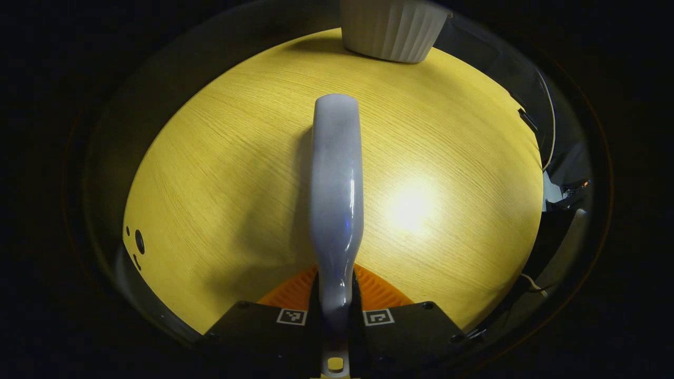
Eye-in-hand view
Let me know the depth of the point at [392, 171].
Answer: 15.6 centimeters
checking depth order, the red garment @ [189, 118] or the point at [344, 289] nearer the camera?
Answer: No red garment in view
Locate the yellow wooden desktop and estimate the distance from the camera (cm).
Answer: [221, 173], 14.8 centimeters
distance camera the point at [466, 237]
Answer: 14.3 centimeters
